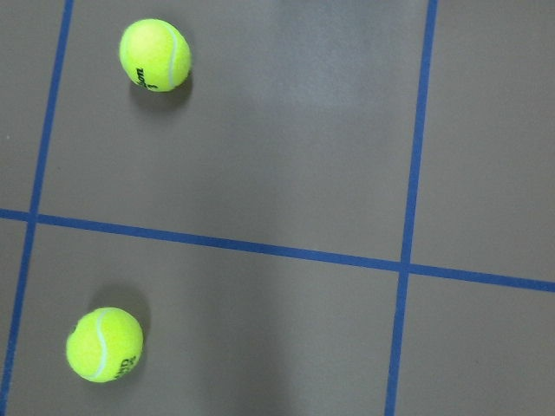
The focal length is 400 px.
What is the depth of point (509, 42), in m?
0.424
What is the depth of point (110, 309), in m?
0.389
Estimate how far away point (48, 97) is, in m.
0.445
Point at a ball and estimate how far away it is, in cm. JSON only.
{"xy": [105, 342], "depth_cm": 36.1}
